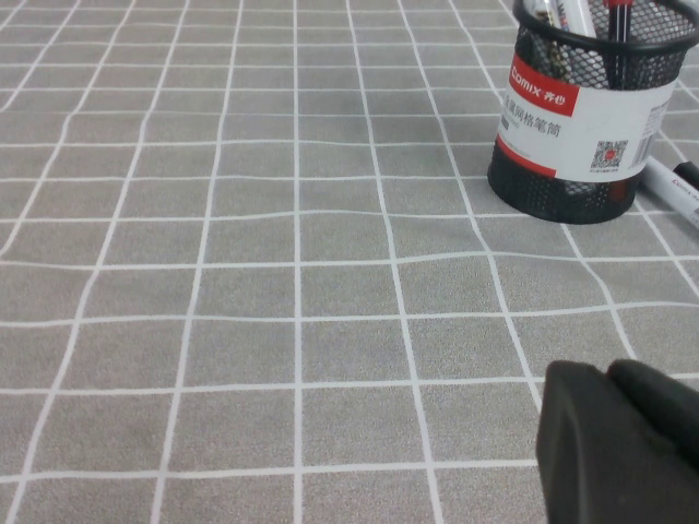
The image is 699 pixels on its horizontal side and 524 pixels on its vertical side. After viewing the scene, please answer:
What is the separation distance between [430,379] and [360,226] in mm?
111

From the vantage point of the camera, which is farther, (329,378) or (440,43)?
(440,43)

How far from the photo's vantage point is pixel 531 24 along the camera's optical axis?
317 mm

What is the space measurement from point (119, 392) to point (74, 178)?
7.12 inches

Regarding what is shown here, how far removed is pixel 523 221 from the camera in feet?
1.168

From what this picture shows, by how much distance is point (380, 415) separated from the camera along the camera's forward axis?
0.260 meters

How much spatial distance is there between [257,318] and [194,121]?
204 millimetres

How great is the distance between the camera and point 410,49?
21.05 inches

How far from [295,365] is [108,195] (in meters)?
0.179

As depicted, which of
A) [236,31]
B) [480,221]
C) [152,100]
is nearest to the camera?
[480,221]

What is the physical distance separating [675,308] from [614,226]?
6.4cm

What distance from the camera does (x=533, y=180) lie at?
1.151ft

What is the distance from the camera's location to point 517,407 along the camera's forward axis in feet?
0.853

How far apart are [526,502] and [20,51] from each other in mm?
533

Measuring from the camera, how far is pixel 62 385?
0.919ft

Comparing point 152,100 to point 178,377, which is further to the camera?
point 152,100

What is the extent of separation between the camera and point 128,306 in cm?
31.6

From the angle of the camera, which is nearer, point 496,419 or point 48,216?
point 496,419

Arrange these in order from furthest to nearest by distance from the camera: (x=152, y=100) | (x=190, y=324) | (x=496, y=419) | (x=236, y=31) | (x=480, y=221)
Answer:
(x=236, y=31)
(x=152, y=100)
(x=480, y=221)
(x=190, y=324)
(x=496, y=419)

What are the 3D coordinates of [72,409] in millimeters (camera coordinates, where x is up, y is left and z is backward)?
(-57, 113, -271)

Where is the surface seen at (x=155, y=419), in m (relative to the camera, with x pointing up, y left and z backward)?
(-0.060, 0.077, -0.264)

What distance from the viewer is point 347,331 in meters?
0.297

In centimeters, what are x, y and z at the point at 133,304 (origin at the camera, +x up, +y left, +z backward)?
(-1.7, 10.4, -31.7)
